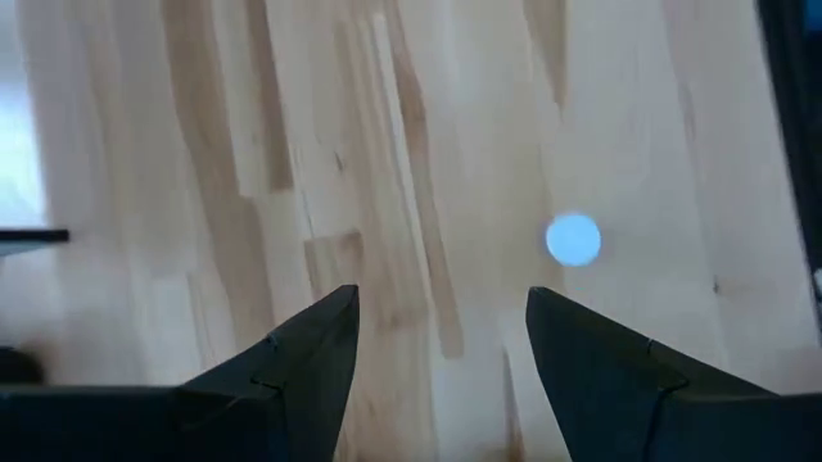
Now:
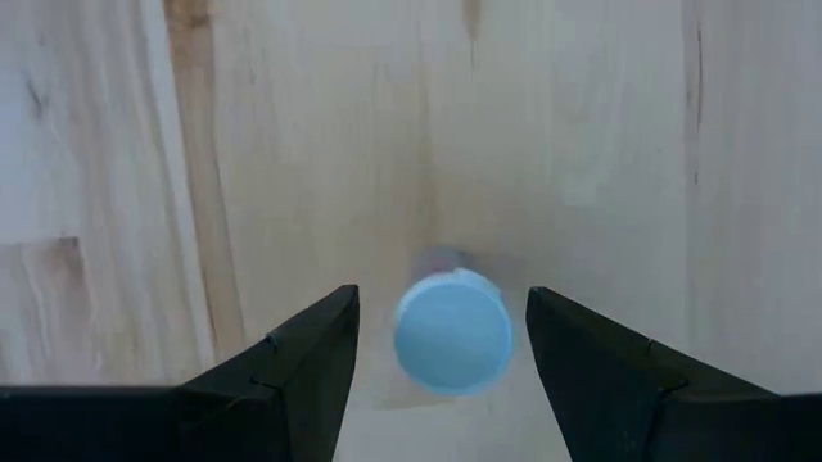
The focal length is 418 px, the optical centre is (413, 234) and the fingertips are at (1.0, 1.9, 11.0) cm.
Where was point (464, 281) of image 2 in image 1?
[579, 224]
